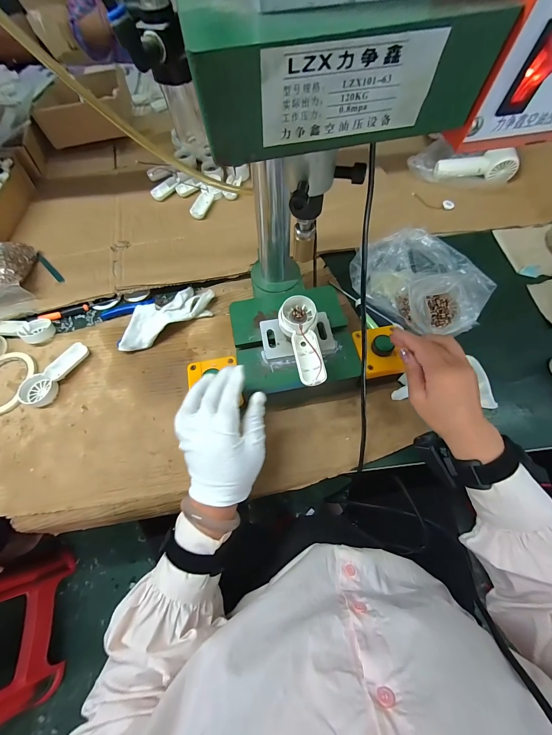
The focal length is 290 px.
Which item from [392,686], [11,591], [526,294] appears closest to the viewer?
[392,686]

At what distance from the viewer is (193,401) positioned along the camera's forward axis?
12.28 inches

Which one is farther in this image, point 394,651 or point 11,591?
point 11,591

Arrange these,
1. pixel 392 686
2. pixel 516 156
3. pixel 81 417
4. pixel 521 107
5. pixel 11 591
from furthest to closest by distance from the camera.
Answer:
1. pixel 11 591
2. pixel 516 156
3. pixel 81 417
4. pixel 392 686
5. pixel 521 107

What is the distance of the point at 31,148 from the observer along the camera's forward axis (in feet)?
2.057

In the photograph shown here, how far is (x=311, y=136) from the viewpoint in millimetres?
125

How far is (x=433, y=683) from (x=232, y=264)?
1.784ft

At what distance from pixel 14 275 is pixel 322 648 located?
64.6 centimetres

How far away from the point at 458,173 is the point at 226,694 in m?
0.861

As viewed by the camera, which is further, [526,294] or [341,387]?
[526,294]

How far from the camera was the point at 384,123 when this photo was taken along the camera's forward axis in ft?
0.417

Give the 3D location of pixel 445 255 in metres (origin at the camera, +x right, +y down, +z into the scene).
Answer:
(0.275, -0.182, 0.469)

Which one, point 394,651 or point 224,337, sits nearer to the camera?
point 394,651

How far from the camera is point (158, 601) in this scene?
0.963 feet

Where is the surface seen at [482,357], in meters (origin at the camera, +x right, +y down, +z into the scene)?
(0.323, -0.016, 0.452)

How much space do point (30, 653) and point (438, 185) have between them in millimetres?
1479

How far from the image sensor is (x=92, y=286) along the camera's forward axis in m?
0.502

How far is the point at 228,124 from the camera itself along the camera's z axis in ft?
0.378

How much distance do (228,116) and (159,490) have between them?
15.96 inches

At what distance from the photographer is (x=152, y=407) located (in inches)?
16.86

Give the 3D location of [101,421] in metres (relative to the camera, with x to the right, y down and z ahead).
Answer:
(-0.258, 0.079, 0.426)

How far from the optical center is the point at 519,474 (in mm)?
308

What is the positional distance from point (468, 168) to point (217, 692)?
0.877m
